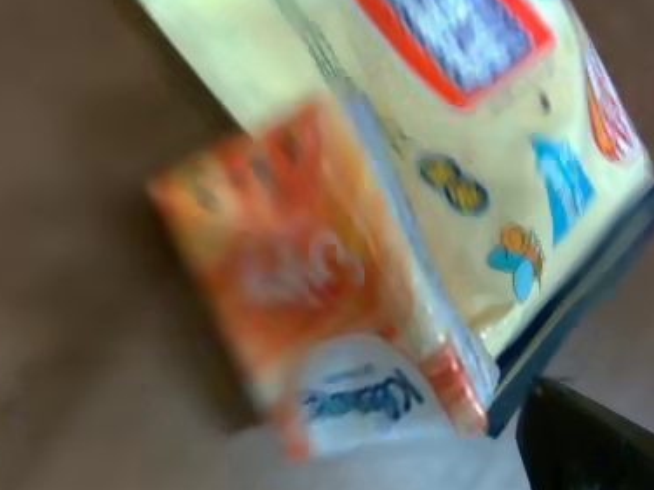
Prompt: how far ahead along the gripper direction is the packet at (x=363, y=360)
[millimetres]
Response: 21 mm.

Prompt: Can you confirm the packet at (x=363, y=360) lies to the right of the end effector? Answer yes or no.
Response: Yes.

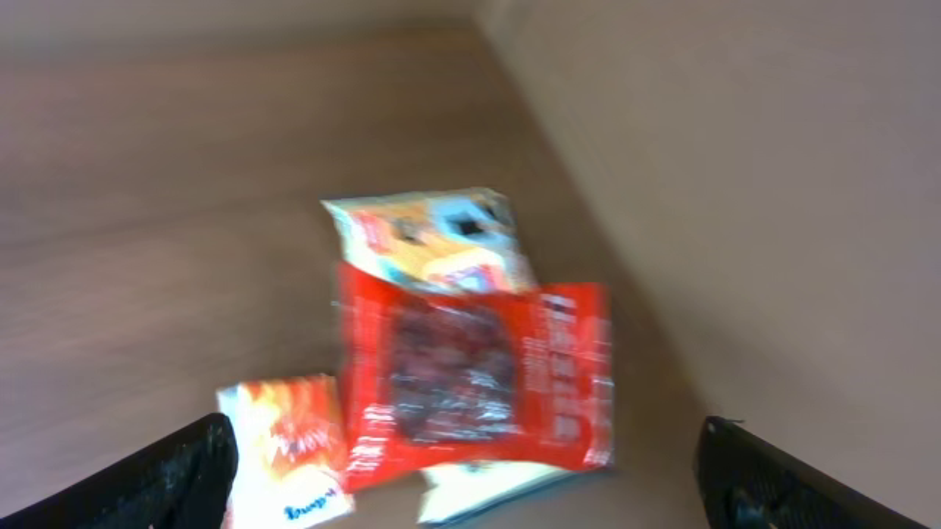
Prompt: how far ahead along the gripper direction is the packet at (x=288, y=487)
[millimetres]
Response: 110 mm.

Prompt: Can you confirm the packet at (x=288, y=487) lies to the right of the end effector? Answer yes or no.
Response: No.

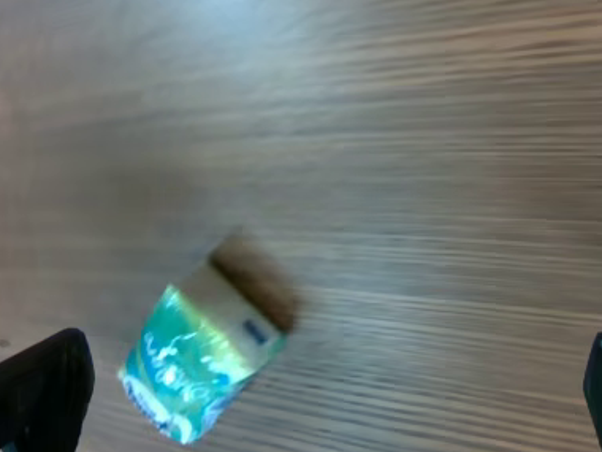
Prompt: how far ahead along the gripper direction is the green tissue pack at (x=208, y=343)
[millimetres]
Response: 88 mm.

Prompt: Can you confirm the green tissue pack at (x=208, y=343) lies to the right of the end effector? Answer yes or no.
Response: No.

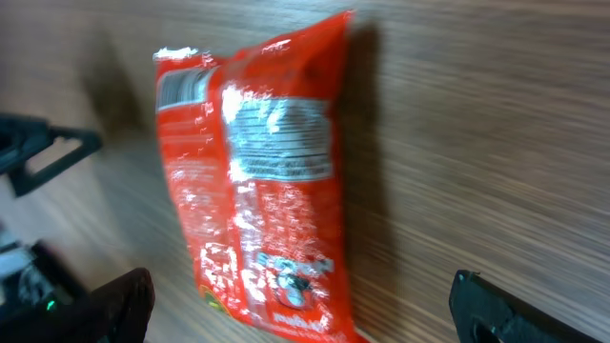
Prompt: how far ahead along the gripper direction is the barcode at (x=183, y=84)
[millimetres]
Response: 70 mm.

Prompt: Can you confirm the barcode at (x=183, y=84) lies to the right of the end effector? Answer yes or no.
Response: No.

